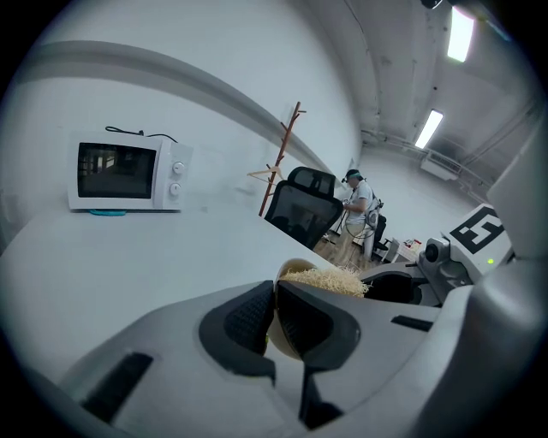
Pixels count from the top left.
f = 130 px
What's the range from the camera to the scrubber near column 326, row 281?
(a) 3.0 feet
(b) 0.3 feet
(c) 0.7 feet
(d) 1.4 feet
b
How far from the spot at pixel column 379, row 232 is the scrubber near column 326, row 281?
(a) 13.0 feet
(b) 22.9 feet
a
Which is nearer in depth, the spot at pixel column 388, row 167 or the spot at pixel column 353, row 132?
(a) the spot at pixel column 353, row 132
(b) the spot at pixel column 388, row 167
a
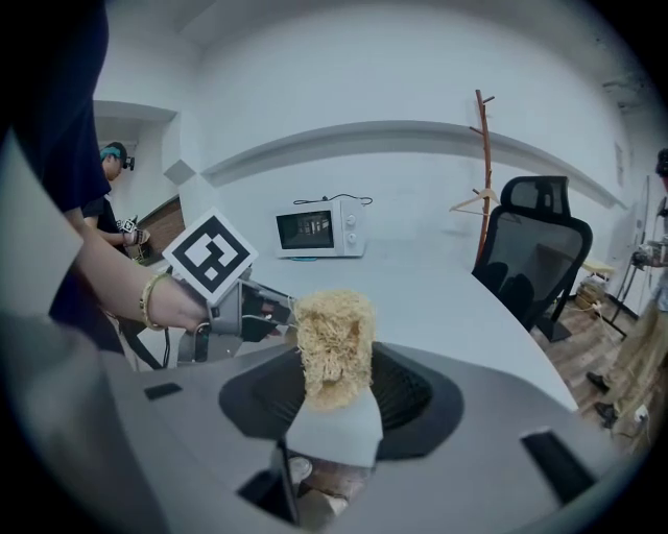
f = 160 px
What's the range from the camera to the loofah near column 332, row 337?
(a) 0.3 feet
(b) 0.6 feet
a
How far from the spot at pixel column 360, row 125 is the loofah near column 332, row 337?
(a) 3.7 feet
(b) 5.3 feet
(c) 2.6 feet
a
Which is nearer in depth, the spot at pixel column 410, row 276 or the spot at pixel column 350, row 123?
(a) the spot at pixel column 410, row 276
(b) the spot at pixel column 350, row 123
a
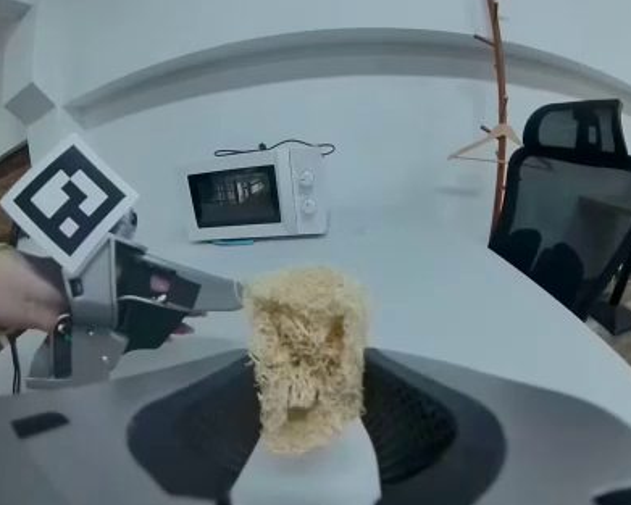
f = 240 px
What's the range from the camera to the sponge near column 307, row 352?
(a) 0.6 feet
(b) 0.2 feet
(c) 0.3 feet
c
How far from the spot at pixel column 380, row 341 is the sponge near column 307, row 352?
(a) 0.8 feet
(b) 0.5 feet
a
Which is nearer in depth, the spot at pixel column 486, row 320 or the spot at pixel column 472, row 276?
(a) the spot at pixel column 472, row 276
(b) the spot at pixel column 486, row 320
b
